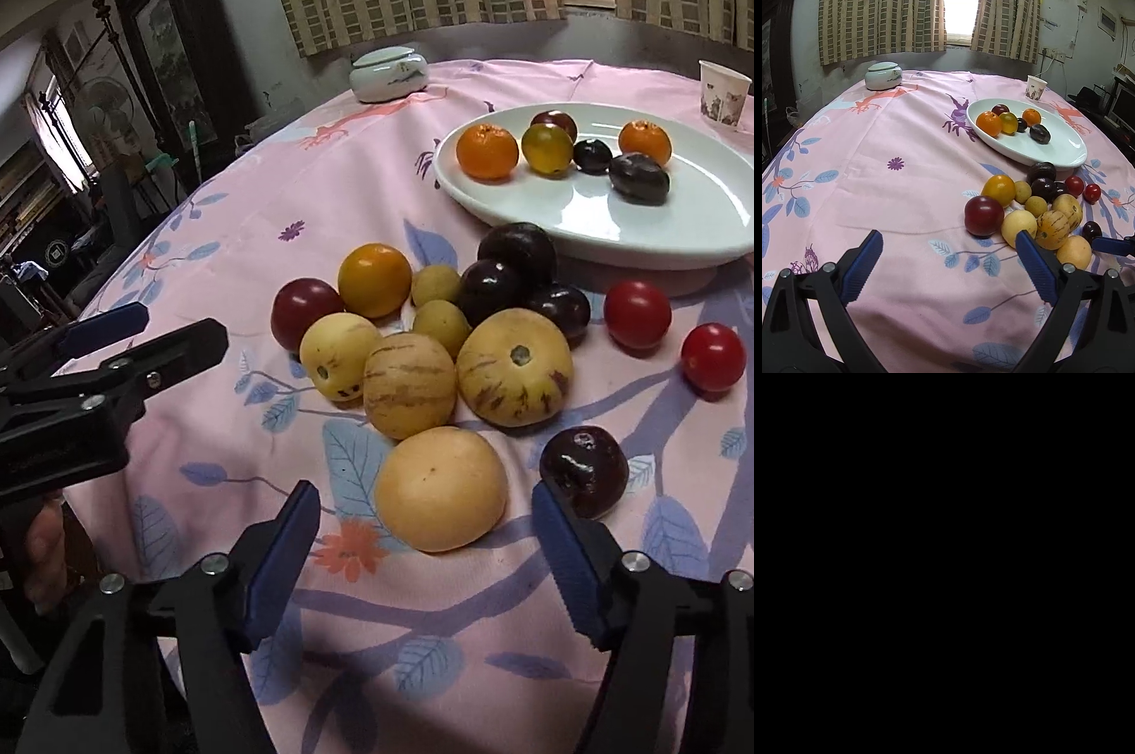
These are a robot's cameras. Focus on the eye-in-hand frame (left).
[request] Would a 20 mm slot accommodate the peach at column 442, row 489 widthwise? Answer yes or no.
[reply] no
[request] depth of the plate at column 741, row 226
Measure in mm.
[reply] Its depth is about 180 mm.
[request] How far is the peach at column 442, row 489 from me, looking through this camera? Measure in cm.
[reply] It's roughly 11.8 cm from the lens.
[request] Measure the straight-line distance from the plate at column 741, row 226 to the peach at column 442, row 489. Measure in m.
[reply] About 0.256 m, straight-line.
